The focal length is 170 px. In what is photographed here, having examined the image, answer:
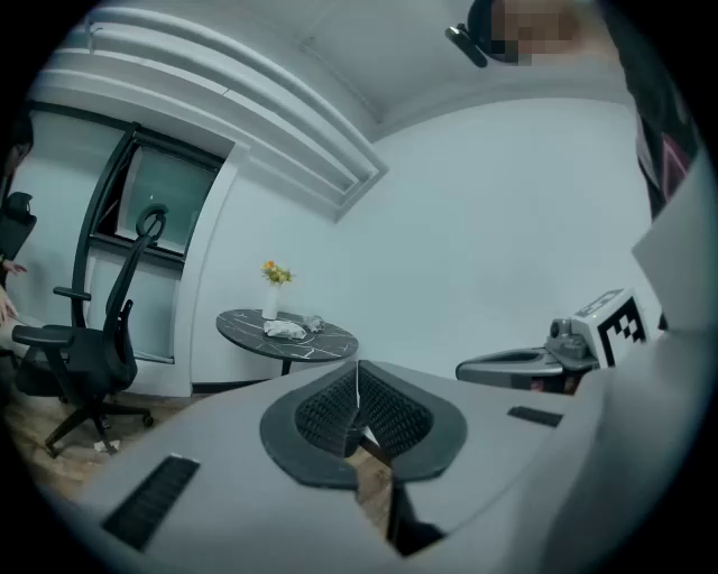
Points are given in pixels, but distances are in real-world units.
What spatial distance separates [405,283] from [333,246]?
32.45 inches

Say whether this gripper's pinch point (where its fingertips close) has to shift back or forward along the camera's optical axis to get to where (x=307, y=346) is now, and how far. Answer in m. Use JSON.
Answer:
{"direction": "forward", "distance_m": 0.600}

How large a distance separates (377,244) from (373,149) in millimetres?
744

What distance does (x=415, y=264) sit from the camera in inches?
37.11

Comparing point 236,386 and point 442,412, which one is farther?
point 236,386

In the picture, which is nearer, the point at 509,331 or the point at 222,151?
the point at 509,331

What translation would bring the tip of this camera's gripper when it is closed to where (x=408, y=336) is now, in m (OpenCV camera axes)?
(0.267, 0.236, 0.768)

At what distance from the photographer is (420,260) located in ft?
3.042

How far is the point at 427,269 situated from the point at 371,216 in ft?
2.137

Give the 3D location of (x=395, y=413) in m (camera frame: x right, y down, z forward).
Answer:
(0.017, 0.061, 0.067)

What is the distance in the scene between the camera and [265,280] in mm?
1179

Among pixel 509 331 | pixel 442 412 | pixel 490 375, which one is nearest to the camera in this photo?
pixel 442 412

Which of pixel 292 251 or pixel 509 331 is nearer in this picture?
pixel 509 331

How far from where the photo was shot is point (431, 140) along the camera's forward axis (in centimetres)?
101.0

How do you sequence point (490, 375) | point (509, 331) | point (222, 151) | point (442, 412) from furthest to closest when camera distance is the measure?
point (222, 151)
point (509, 331)
point (490, 375)
point (442, 412)

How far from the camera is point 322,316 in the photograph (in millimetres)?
1421

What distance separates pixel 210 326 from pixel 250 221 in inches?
30.98

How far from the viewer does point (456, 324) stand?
2.407ft

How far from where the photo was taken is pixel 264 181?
106.1 centimetres

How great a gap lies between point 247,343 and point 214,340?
69.8cm

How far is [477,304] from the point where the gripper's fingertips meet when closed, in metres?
0.791

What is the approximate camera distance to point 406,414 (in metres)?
0.060

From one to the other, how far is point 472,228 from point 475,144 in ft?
2.119

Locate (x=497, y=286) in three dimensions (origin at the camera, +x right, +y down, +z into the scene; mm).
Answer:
(627, 12, 637)

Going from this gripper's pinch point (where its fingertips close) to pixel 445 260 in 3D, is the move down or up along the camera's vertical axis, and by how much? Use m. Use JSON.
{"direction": "up", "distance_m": 0.176}

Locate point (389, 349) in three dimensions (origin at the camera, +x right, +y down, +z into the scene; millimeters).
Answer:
(182, 380, 935)

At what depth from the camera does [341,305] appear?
129.0cm
